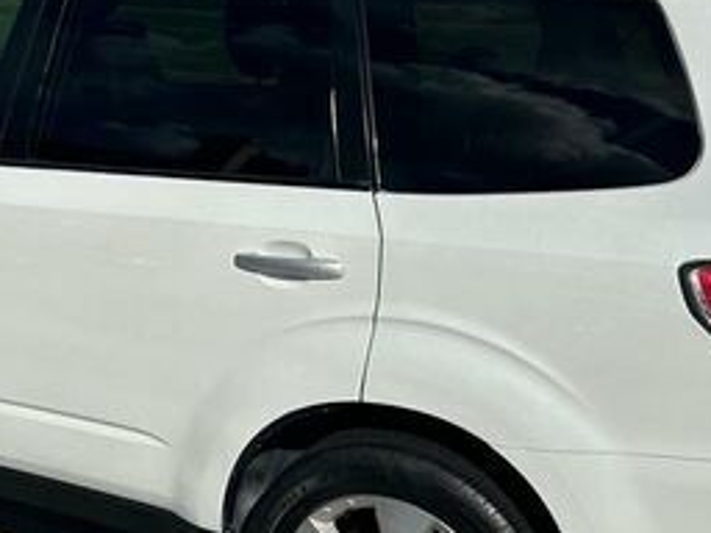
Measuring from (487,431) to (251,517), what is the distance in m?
0.64

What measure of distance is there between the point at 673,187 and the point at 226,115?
1001mm

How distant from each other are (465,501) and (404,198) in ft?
2.05

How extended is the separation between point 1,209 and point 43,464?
0.64 m

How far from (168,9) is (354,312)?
0.90 meters

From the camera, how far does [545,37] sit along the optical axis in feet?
9.49

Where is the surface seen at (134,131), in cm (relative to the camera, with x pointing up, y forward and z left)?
(31, 326, 51)

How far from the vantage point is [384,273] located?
9.51ft

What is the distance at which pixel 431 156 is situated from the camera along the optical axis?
2942 millimetres

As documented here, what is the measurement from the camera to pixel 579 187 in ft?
9.16

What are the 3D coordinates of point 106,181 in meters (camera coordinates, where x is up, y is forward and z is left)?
(0.19, 3.22, 0.57)

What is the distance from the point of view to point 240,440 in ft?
10.3

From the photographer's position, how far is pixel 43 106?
337cm

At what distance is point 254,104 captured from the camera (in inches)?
124

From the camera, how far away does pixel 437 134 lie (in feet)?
9.68

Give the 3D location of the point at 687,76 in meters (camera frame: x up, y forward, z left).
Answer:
(0.35, 2.76, -0.62)

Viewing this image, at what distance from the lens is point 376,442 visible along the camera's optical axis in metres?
2.99
